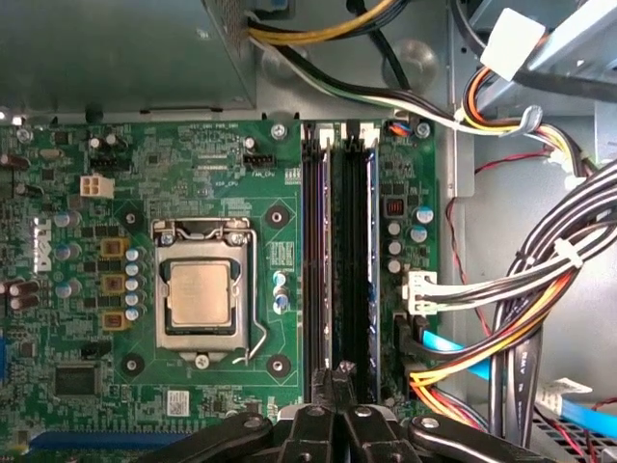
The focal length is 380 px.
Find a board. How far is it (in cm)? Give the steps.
Pixel: (172, 171)
Endpoints: (147, 123), (152, 435)
Size in pixels = sqrt((152 - 147)**2 + (435 - 123)**2) = 312 px
Actual size ~ 16.1 cm
Distance = focal length * actual size / size in pixels = 380 * 16.1 / 312 = 19.6 cm
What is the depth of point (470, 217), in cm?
20.7
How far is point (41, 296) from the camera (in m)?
0.197
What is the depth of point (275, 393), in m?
0.193
